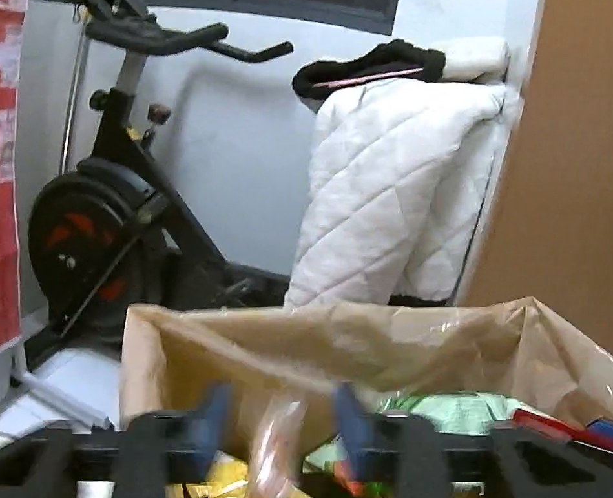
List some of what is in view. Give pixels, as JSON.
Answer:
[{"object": "clear wrapper", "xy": [277, 454]}]

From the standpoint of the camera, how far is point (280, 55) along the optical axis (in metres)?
1.117

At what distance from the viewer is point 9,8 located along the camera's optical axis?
695mm

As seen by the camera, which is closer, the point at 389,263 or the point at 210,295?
the point at 389,263

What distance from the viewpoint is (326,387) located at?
0.950ft

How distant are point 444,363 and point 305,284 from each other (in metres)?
0.491

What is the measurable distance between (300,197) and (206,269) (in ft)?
1.085

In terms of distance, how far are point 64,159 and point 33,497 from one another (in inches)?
57.84

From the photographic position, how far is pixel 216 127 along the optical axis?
4.271ft

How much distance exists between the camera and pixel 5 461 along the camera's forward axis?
0.226ft

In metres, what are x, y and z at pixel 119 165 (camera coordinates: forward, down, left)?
(1.082, -0.204, 0.444)

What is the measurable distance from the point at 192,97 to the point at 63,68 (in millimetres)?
435

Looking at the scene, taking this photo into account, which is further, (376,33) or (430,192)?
(376,33)

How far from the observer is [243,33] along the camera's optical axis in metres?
1.194

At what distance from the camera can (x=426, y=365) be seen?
1.060 feet

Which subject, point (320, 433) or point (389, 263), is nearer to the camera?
point (320, 433)

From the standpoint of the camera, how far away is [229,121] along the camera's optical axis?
1.282 meters

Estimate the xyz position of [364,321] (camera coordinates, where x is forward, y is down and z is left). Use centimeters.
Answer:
(30.7, 4.7, -3.8)
